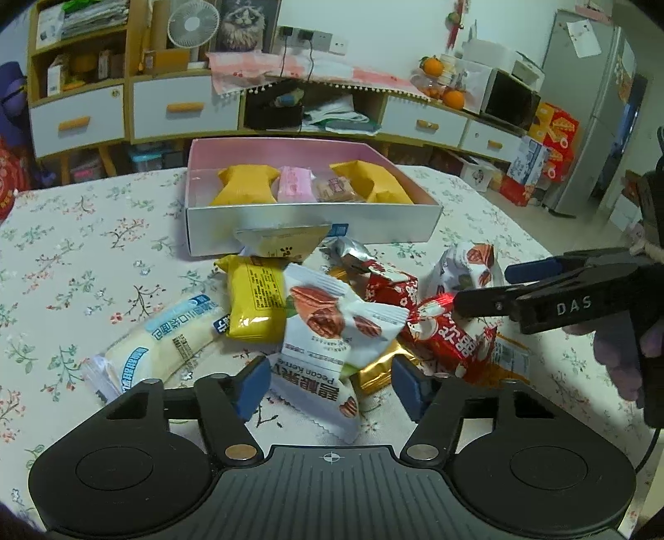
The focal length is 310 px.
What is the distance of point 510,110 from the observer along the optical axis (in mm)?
1179

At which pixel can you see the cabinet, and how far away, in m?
(166, 103), 0.739 m

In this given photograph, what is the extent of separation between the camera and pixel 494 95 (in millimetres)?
1091

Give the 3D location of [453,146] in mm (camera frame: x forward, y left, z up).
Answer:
(1287, -573, 666)

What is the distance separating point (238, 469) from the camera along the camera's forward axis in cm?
5.5

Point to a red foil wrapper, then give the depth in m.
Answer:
[440, 303], 0.214 m

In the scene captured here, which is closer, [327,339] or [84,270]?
[327,339]

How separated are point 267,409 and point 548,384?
8.77 inches

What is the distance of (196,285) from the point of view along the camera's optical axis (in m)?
0.22

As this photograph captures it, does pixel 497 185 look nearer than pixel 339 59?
No

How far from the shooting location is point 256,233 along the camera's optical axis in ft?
0.63

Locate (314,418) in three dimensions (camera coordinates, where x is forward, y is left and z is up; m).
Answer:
(0.160, 0.010, -0.073)

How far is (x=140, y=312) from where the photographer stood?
0.19 m

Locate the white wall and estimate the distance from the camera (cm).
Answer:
(393, 24), 101.2 cm

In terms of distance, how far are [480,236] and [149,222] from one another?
1.311ft

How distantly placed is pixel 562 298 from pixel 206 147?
1.308 ft

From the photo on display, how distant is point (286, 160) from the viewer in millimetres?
401

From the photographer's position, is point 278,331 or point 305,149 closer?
point 278,331

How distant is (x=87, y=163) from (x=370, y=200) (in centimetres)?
105.6

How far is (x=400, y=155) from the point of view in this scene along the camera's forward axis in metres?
1.38

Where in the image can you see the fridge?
[589, 103]
